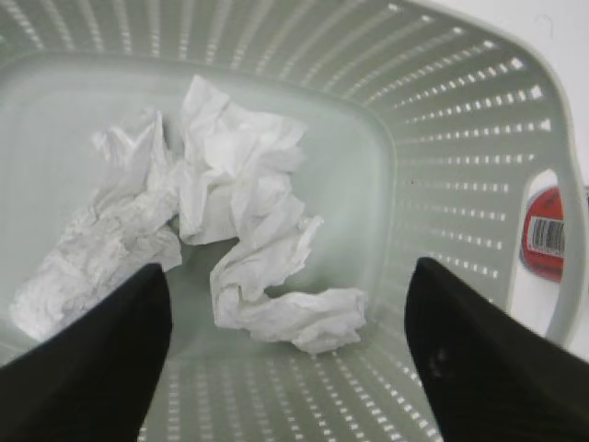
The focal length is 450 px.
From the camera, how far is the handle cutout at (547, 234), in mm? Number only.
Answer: 229
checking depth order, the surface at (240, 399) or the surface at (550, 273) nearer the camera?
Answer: surface at (240, 399)
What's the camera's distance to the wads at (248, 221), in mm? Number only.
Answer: 193
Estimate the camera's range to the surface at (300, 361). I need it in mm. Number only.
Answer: 217
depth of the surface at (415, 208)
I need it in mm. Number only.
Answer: 226
